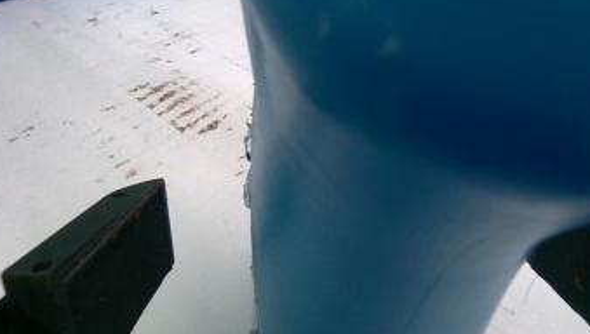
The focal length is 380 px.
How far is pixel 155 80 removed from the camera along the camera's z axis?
270 mm

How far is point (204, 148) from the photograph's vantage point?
0.733 feet

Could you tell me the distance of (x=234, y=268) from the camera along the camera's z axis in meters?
0.17

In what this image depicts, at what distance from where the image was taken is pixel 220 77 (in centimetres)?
27.6

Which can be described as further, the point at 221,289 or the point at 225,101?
the point at 225,101

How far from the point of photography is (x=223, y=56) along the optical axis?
29.7cm

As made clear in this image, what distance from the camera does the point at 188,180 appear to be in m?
0.21

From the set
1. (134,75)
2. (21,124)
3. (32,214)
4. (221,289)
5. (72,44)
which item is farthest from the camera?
(72,44)

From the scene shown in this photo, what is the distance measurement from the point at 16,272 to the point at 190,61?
0.25 metres

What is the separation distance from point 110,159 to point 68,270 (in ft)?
0.55

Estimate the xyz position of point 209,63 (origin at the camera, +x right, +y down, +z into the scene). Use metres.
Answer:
(-0.064, -0.078, 0.289)

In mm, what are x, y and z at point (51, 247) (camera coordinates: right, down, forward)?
(-41, 14, 65)

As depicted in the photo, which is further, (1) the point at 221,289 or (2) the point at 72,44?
(2) the point at 72,44

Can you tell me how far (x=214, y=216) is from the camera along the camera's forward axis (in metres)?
0.19

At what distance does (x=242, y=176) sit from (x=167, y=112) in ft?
0.25

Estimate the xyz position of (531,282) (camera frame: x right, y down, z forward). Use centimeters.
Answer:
(11.0, 5.4, 16.8)

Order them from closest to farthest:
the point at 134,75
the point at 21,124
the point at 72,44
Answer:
1. the point at 21,124
2. the point at 134,75
3. the point at 72,44

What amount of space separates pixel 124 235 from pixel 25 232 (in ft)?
0.46

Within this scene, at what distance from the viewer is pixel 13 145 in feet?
0.72

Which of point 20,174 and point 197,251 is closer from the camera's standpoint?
point 197,251

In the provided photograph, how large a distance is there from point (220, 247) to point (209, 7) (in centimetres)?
26.4

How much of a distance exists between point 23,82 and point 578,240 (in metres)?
0.31

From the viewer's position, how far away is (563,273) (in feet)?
0.27
